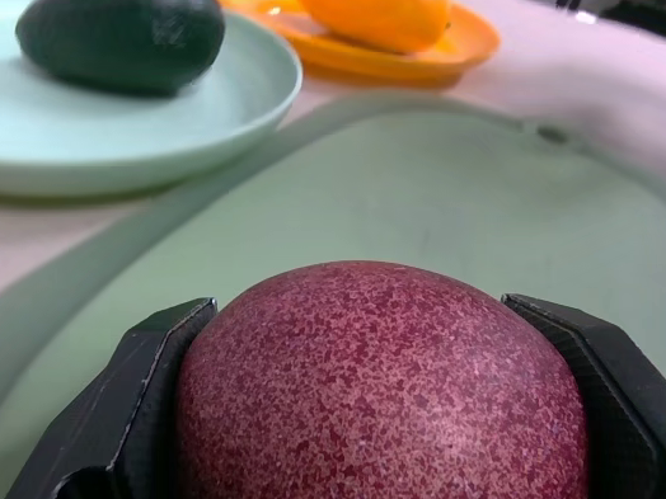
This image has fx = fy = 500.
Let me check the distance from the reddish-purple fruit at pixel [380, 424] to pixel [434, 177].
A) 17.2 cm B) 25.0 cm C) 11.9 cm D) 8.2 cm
A
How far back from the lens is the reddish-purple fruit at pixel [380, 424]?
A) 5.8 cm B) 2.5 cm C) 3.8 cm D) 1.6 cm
A
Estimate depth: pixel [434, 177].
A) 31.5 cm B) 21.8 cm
B
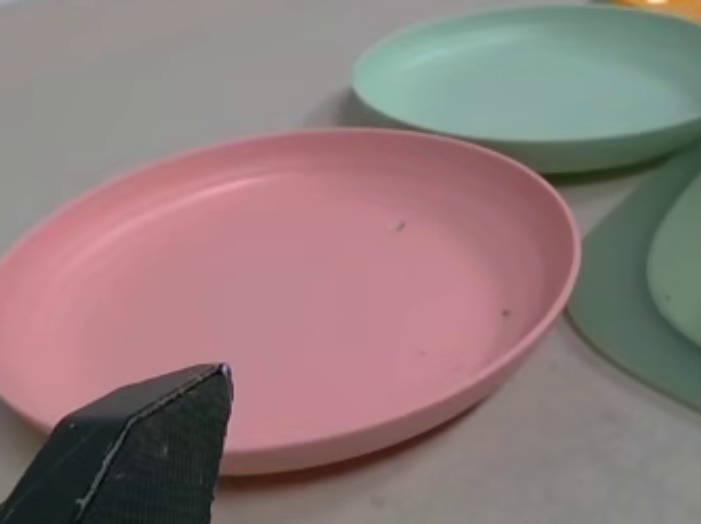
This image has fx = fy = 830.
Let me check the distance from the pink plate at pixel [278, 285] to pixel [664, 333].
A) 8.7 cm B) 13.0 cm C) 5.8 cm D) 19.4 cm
B
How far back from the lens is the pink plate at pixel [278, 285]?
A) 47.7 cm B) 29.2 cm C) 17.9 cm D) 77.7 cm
B
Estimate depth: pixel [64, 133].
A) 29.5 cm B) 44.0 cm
B
